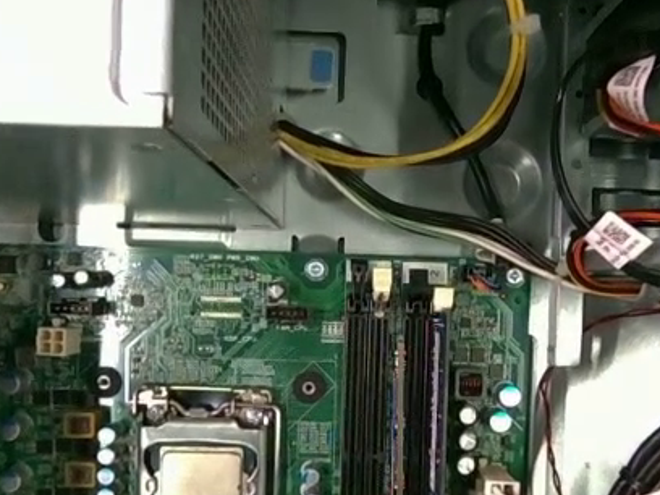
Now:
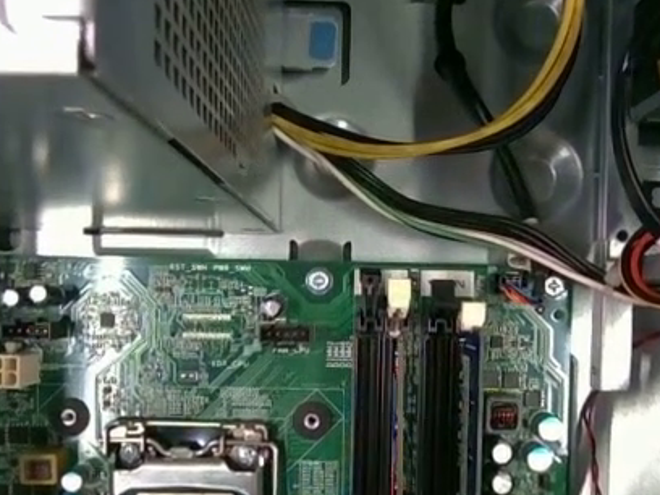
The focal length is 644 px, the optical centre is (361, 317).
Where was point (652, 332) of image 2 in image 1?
[601, 317]
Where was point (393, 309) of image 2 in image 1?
[377, 293]
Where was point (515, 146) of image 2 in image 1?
[484, 156]
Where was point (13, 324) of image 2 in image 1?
[60, 302]
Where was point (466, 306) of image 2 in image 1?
[438, 291]
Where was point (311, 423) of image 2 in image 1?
[308, 389]
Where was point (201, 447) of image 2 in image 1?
[215, 408]
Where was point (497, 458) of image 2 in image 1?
[464, 420]
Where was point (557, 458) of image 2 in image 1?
[516, 422]
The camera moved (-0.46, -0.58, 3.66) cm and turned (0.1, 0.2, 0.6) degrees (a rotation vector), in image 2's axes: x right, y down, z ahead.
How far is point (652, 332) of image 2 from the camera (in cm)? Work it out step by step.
Same point in image 1: (601, 317)
Lens distortion: small
With the camera's turn undone = (601, 317) rotated by (-0.1, -0.2, -0.6) degrees = (598, 316)
Shift in x = 598 - 652 = -54 px
Pixels from centre = 598 - 361 = 237 px
Depth = (focal length × move right - pixels from centre × move ahead) / shift = (644 × (-0.46) - 237 × 3.66) / (-54) = (-296.24 - 867.42) / (-54) = -1163.66 / (-54) = 21.5 cm
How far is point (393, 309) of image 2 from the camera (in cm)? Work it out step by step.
Same point in image 1: (377, 293)
Lens distortion: small
With the camera's turn undone = (377, 293) rotated by (-0.1, -0.2, -0.6) degrees = (375, 294)
Shift in x = 375 - 393 = -18 px
Pixels from centre = 375 - 361 = 14 px
Depth = (focal length × move right - pixels from centre × move ahead) / shift = (644 × (-0.46) - 14 × 3.66) / (-18) = (-296.24 - 51.24) / (-18) = -347.48 / (-18) = 19.3 cm
